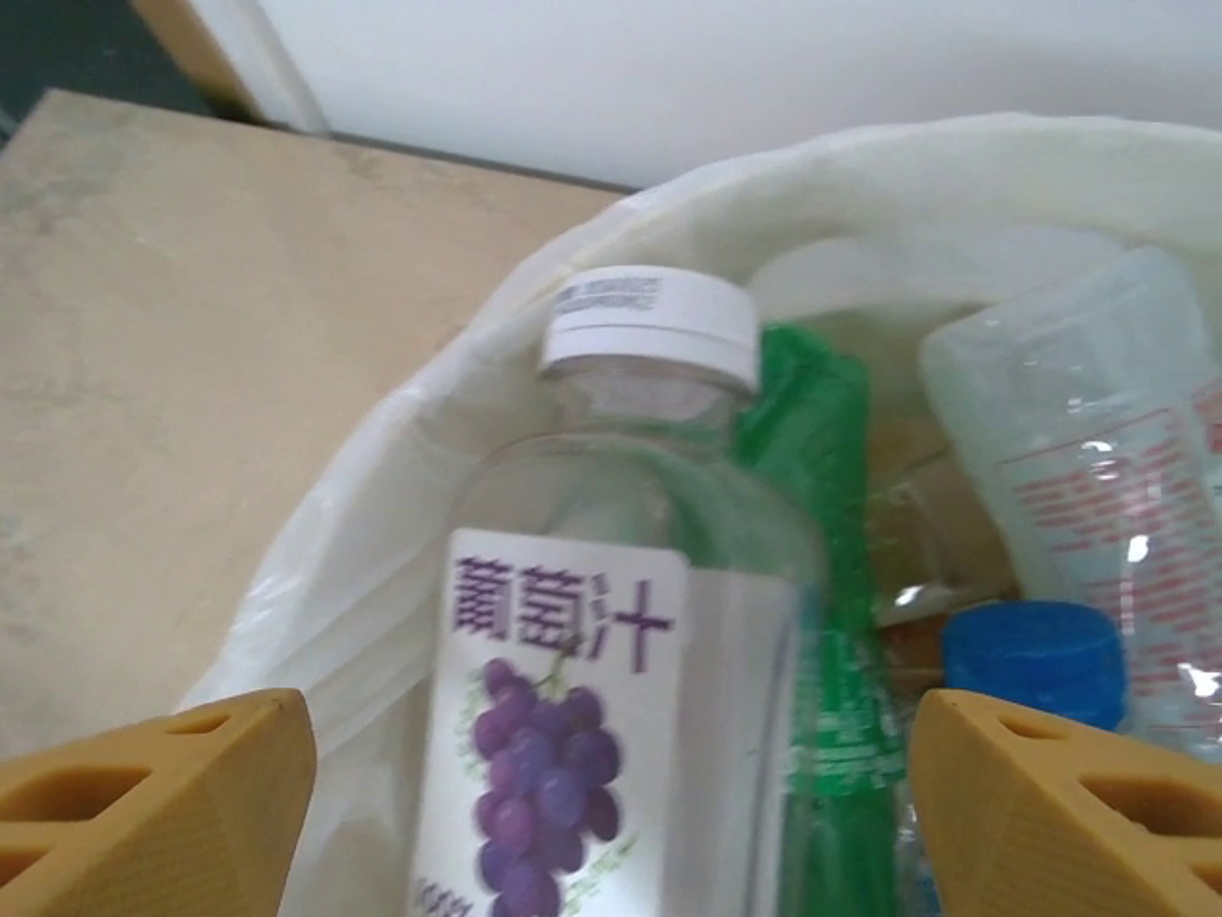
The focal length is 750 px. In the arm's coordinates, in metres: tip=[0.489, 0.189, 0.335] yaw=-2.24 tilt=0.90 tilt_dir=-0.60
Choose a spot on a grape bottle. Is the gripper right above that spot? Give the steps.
Grape bottle: pixel (594, 669)
Spot straight below the gripper: (628, 740)
Error right in the picture ≈ -0.005 m
Error up in the picture ≈ 0.011 m
Picture right, in the arm's axes = (cos(yaw), sin(yaw)) = (cos(-2.24), sin(-2.24)) = (-0.620, -0.784)
Picture up, in the arm's axes = (-sin(yaw), cos(yaw)) = (0.784, -0.620)
Move = error right · picture right + error up · picture up = -0.005 · (-0.620, -0.784) + 0.011 · (0.784, -0.620) = (0.012, -0.003) m
Target = tip + move = (0.489, 0.189) + (0.012, -0.003) = (0.501, 0.186) m
Distance to move = √(0.012² + (-0.003)²) = 0.012 m
Lined up (within 0.02 m)? 0.012 < 0.02, so yes
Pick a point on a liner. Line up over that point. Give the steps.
Liner: pixel (373, 505)
Spot straight below the gripper: (628, 740)
Error right in the picture ≈ -0.045 m
Error up in the picture ≈ 0.039 m
Picture right, in the arm's axes = (cos(yaw), sin(yaw)) = (cos(-2.24), sin(-2.24)) = (-0.620, -0.784)
Picture up, in the arm's axes = (-sin(yaw), cos(yaw)) = (0.784, -0.620)
Move = error right · picture right + error up · picture up = -0.045 · (-0.620, -0.784) + 0.039 · (0.784, -0.620) = (0.058, 0.011) m
Target = tip + move = (0.489, 0.189) + (0.058, 0.011) = (0.547, 0.200) m
Distance to move = √(0.058² + 0.011²) = 0.059 m
Lined up before the move (within 0.02 m)? 0.059 ≥ 0.02, so no
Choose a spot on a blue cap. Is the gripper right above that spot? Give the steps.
Blue cap: pixel (1032, 660)
Spot straight below the gripper: (628, 740)
Error right in the picture ≈ 0.075 m
Error up in the picture ≈ 0.016 m
Picture right, in the arm's axes = (cos(yaw), sin(yaw)) = (cos(-2.24), sin(-2.24)) = (-0.620, -0.784)
Picture up, in the arm's axes = (-sin(yaw), cos(yaw)) = (0.784, -0.620)
Move = error right · picture right + error up · picture up = 0.075 · (-0.620, -0.784) + 0.016 · (0.784, -0.620) = (-0.034, -0.069) m
Target = tip + move = (0.489, 0.189) + (-0.034, -0.069) = (0.455, 0.120) m
Distance to move = √((-0.034)² + (-0.069)²) = 0.077 m
Lined up (within 0.02 m)? 0.077 ≥ 0.02, so no
